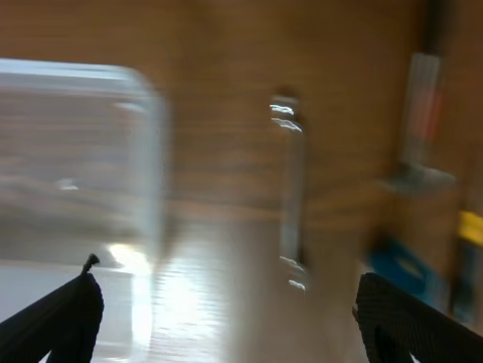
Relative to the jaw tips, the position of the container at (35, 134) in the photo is higher.
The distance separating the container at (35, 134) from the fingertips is 10 inches.
